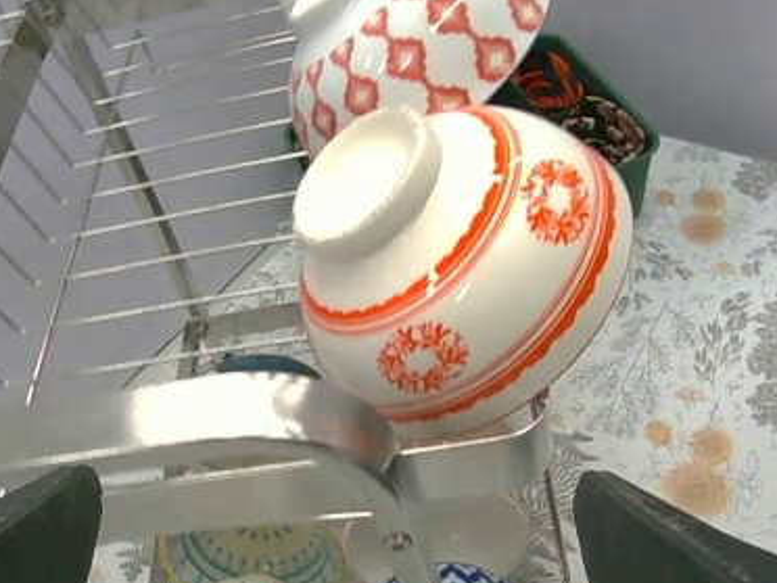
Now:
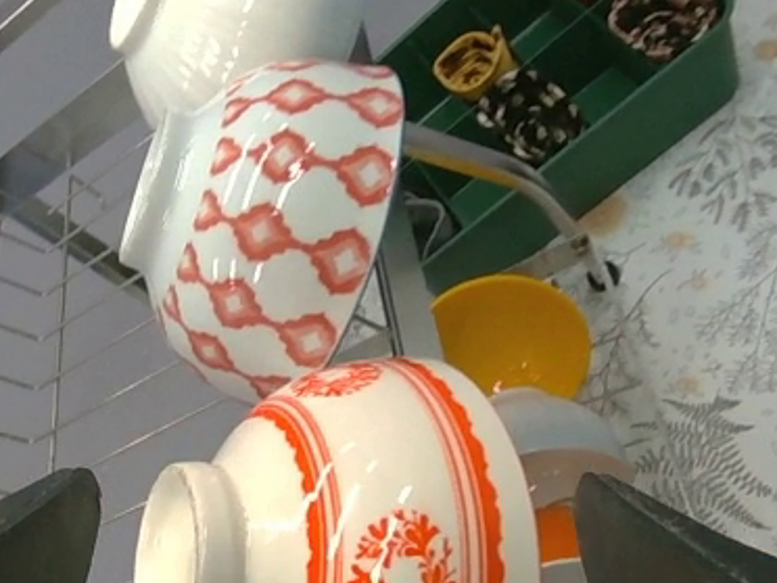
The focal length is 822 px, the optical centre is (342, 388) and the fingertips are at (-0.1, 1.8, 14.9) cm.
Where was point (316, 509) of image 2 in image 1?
[502, 148]
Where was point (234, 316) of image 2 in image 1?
[402, 69]
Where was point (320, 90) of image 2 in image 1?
out of view
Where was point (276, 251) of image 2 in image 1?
[454, 31]
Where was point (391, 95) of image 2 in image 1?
out of view
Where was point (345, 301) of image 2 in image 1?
[485, 87]
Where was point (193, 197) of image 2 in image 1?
out of view
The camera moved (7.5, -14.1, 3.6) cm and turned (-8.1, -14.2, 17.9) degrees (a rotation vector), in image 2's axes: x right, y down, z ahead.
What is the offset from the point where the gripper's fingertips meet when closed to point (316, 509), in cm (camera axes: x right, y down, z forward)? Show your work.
Match in image 1: (502, 148)
Lens distortion: small
Corrected for the turn = (502, 148) rotated by (8.1, 14.2, -17.9) degrees = (627, -85)
Shift in y = -85 - 509 = -594 px
Pixels from centre = -85 - 388 = -473 px
Depth = (focal length * move down - pixels from centre * move ahead) / shift = (822 * (-14.1) - (-473) * 3.6) / (-594) = (-11590.2 - (-1702.8)) / (-594) = -9887.4 / (-594) = 16.6 cm
Right of the camera = (x - centre x) * depth / focal length = (316 - 342) * 16.6 / 822 = -0.5 cm
Down from the camera = (y - centre y) * depth / focal length = (509 - 388) * 16.6 / 822 = 2.4 cm
Offset = (right, down, depth) - fingertips = (-0.5, 2.4, 16.6) - (-0.1, 1.8, 14.9) = (-0.4, 0.6, 1.7) cm
Between the fingers? maybe
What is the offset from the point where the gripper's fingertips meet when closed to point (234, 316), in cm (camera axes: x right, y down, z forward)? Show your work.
Match in image 1: (402, 69)
Lens distortion: small
Corrected for the turn = (402, 69) rotated by (8.1, 14.2, -17.9) degrees = (489, -124)
Shift in y = -124 - 316 = -440 px
Pixels from centre = -124 - 388 = -512 px
Depth = (focal length * move down - pixels from centre * move ahead) / shift = (822 * (-14.1) - (-512) * 3.6) / (-440) = (-11590.2 - (-1843.2)) / (-440) = -9747 / (-440) = 22.2 cm
Right of the camera = (x - centre x) * depth / focal length = (234 - 342) * 22.2 / 822 = -2.9 cm
Down from the camera = (y - centre y) * depth / focal length = (316 - 388) * 22.2 / 822 = -1.9 cm
Offset = (right, down, depth) - fingertips = (-2.9, -1.9, 22.2) - (-0.1, 1.8, 14.9) = (-2.8, -3.7, 7.3) cm
Between the fingers? no
